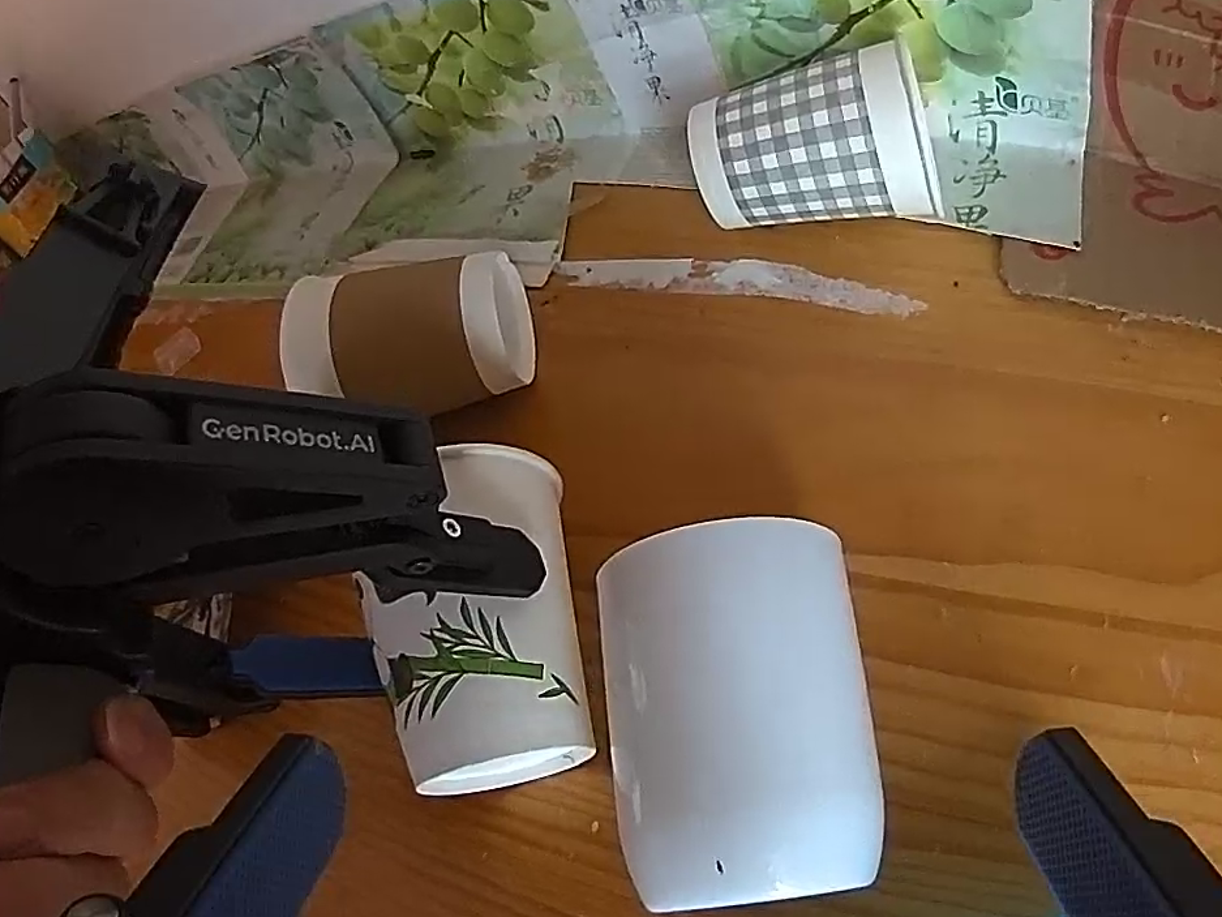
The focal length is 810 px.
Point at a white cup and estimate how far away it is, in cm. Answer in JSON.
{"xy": [746, 765], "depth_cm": 16.4}
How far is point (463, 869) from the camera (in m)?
0.223
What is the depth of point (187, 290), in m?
0.436
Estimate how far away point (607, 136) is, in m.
0.365
